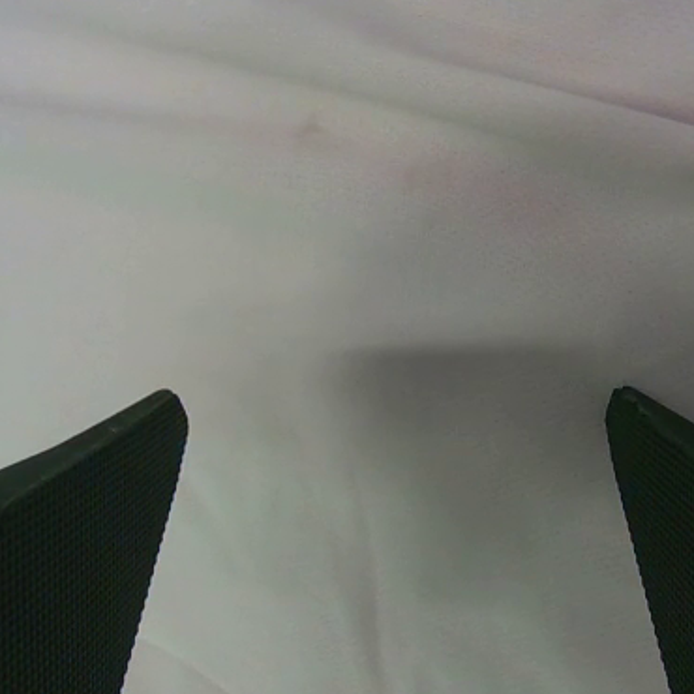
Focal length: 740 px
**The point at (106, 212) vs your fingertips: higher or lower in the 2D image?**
higher

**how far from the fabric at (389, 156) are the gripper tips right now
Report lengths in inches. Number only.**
2.2

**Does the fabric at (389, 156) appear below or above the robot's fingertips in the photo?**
above

